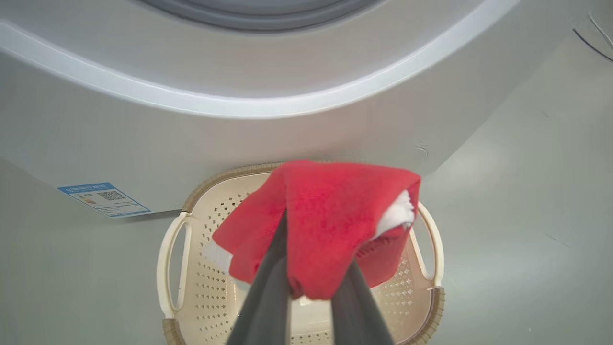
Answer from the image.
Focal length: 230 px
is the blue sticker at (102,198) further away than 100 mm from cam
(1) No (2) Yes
2
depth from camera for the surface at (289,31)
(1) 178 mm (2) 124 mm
1
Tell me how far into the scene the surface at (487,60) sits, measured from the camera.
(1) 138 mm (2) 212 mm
2
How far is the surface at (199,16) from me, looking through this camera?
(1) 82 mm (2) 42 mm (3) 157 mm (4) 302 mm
3
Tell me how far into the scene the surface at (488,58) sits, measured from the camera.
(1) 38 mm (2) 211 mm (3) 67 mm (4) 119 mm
2
